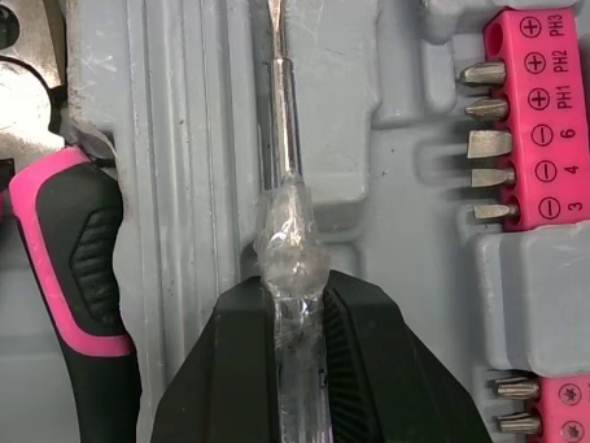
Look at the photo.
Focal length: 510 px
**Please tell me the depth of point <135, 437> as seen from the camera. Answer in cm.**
Looks like 10.0 centimeters.

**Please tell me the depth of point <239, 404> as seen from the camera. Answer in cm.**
Looks like 6.2 centimeters.

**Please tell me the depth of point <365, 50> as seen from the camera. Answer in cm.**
Looks like 10.9 centimeters.

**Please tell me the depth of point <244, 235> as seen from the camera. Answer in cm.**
Looks like 10.4 centimeters.

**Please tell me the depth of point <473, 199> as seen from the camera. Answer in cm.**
Looks like 11.5 centimeters.

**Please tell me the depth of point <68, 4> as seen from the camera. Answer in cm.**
Looks like 10.6 centimeters.

